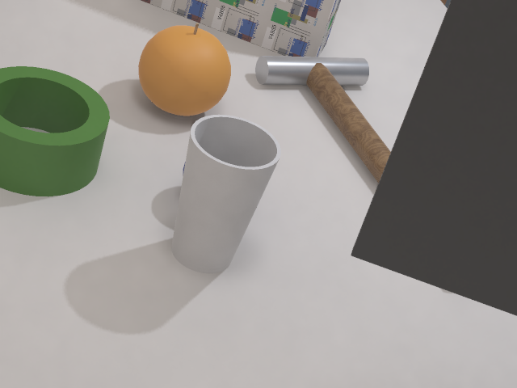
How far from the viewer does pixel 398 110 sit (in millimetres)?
1228

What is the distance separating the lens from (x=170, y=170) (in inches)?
41.17

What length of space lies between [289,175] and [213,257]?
0.170 m

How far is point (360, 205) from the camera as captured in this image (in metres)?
1.078

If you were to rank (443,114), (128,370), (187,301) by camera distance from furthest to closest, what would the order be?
(187,301), (128,370), (443,114)

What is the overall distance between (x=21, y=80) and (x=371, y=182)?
0.315 m

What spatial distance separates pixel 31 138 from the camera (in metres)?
0.945

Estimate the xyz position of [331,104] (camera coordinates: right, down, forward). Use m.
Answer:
(0.067, -0.082, 1.167)

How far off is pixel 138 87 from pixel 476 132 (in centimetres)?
46.8

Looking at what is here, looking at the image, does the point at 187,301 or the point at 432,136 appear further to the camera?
the point at 187,301

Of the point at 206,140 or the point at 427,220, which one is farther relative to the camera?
the point at 206,140

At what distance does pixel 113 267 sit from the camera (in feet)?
3.040

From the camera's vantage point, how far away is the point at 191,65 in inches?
42.03

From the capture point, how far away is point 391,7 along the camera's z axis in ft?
4.630

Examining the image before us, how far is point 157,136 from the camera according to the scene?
1.081m

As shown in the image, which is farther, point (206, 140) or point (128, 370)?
point (206, 140)

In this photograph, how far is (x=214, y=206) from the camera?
907 millimetres

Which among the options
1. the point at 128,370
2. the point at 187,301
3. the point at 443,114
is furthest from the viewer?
the point at 187,301

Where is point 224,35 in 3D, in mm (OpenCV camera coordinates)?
(-33, -156, 1257)

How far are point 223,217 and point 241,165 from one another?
0.180ft

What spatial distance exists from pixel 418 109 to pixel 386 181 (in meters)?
0.053

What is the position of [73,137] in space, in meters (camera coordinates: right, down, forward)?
(-0.139, -0.042, 0.960)

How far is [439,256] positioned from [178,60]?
368 mm
